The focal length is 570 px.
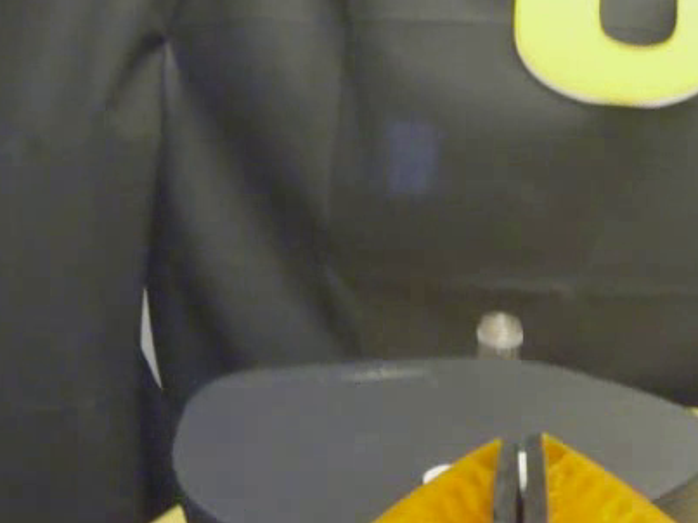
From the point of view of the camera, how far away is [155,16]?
0.79m

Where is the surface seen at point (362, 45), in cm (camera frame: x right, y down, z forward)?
(0.6, -34.8, 74.6)

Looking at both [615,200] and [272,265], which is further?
[272,265]

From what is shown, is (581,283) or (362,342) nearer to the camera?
(581,283)

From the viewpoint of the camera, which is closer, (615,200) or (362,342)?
(615,200)

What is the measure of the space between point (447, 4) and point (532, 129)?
240 mm

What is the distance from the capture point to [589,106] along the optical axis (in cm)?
64.3

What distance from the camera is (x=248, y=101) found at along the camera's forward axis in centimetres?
81.3

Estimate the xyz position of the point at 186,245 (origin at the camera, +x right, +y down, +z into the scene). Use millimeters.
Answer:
(-268, -22, 879)

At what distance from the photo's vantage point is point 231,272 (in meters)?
0.88

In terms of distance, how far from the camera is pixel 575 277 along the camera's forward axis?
27.50 inches

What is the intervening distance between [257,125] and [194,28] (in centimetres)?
23.2

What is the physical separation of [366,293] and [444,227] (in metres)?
0.16

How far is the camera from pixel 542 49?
2.113ft

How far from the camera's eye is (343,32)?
756 mm

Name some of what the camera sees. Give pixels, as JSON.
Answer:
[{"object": "rice cooker", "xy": [314, 442]}]

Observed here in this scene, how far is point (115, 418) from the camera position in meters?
0.83

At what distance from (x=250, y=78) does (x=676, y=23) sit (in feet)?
2.07
